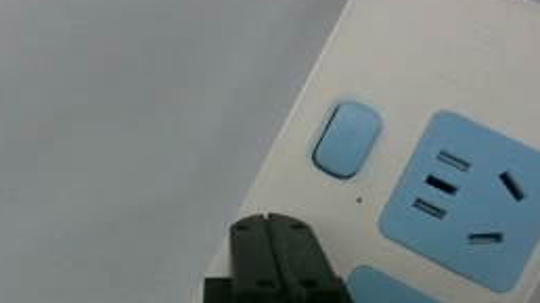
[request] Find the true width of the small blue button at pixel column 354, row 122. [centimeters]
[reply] 1.1 centimeters
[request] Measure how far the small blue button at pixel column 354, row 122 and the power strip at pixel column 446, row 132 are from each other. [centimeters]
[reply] 2.2 centimeters
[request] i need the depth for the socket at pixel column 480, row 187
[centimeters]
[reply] 10.7 centimeters
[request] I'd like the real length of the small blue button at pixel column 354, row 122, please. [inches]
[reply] 0.7 inches
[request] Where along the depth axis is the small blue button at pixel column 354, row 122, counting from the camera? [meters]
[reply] 0.110 meters
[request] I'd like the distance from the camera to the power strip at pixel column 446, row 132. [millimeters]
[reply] 108 millimeters
